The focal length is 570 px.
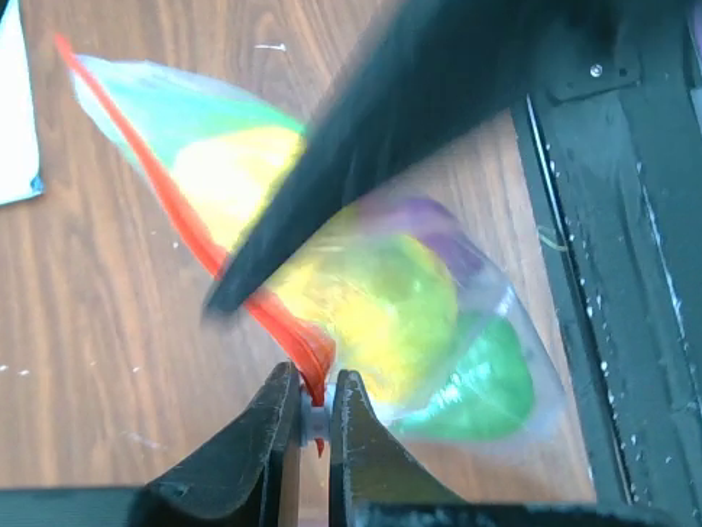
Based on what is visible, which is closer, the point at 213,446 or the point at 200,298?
the point at 213,446

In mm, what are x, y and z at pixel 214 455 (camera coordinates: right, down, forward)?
(-21, 30, 86)

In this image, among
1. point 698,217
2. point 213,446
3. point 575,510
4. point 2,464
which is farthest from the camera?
point 2,464

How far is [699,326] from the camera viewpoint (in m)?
0.412

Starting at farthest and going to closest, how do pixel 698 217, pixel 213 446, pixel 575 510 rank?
pixel 698 217
pixel 213 446
pixel 575 510

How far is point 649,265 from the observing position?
1.381 ft

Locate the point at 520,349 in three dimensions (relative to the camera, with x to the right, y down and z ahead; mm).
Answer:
(127, 65, 420)

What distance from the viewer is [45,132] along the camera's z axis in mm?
482

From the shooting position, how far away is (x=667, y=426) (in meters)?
0.409

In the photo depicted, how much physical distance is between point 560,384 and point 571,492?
0.267 feet

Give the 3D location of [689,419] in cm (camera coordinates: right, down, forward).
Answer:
(25.0, 11.5, 40.7)

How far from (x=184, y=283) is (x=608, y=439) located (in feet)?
1.151

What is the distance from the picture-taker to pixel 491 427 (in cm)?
42.0

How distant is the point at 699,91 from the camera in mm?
427

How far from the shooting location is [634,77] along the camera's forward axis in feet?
1.423

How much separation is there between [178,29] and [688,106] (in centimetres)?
41.0

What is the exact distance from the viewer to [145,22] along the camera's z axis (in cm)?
48.2

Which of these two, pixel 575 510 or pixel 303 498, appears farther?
pixel 303 498

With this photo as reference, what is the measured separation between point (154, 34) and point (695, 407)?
0.521m

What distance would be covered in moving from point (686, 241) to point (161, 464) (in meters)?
0.441

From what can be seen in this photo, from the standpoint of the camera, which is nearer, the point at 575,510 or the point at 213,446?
the point at 575,510

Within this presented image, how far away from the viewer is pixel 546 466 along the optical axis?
41.8 cm

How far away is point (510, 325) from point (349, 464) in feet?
1.183
